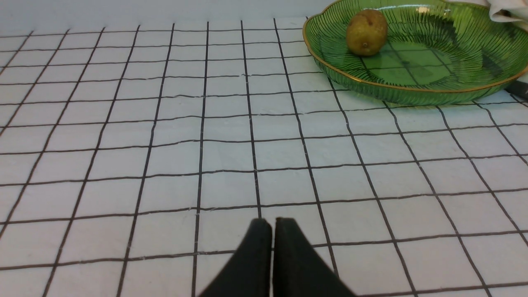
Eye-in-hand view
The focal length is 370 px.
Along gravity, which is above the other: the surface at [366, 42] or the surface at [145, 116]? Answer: The surface at [366, 42]
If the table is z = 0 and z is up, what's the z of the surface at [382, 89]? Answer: Approximately 0.028 m
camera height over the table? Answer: Approximately 0.228 m
